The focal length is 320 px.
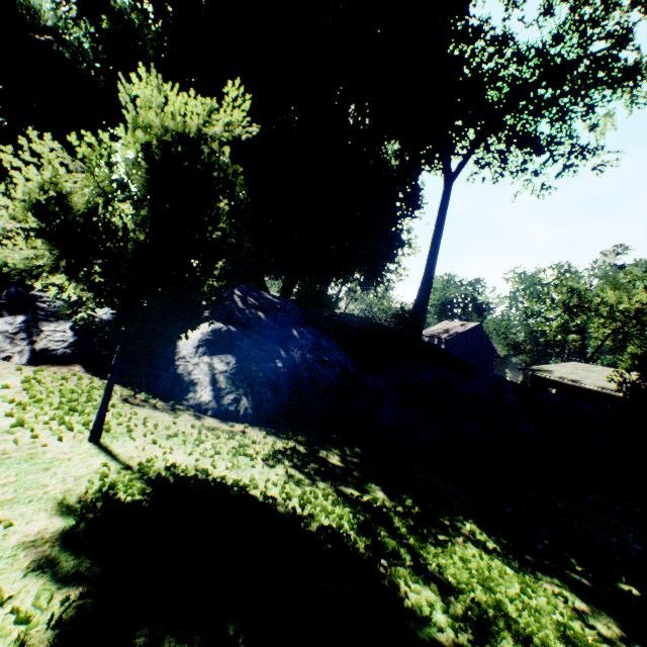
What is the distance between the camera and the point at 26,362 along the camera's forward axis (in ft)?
22.4

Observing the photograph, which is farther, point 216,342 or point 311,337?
point 311,337

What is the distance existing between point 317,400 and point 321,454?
1.99 meters

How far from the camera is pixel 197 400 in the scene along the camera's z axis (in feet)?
22.7

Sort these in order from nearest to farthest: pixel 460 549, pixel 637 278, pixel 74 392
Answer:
1. pixel 460 549
2. pixel 74 392
3. pixel 637 278

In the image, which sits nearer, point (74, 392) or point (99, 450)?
point (99, 450)

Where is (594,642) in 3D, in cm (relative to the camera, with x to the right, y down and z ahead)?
(276, 324, 329)

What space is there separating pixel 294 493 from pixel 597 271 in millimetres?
97278

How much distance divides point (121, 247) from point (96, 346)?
16.7 ft

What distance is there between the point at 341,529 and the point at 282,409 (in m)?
4.06

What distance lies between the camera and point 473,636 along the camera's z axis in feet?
10.0

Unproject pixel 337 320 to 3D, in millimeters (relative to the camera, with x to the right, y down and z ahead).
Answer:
(472, -87, 11195)

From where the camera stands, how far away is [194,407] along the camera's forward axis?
6867mm

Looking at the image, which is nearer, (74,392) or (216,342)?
(74,392)

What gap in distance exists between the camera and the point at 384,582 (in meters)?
3.43

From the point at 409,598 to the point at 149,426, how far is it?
4615 millimetres

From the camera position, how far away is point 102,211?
4.21 metres

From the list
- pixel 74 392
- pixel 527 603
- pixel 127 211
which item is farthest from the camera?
pixel 74 392

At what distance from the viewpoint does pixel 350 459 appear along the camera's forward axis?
6.55 metres

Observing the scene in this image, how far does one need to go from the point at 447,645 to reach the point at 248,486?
274 cm

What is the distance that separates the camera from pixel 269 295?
1120 cm

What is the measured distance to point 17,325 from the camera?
23.7 ft

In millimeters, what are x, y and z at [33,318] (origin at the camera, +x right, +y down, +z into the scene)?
(-6753, -106, 7543)
